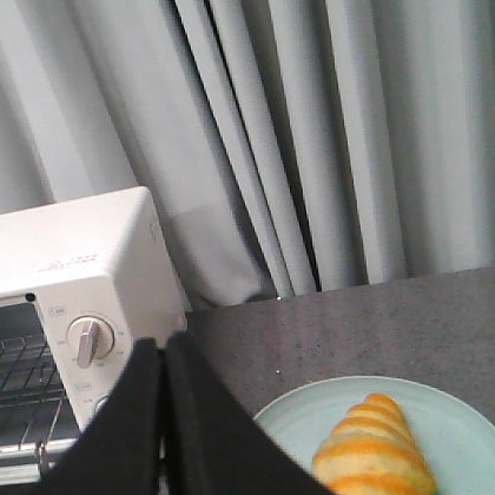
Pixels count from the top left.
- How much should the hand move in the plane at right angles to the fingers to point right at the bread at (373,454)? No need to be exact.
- right 15 cm / down 22 cm
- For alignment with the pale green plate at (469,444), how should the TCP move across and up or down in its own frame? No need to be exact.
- right 23 cm / down 24 cm
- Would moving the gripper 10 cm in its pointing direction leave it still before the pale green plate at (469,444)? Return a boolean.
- true
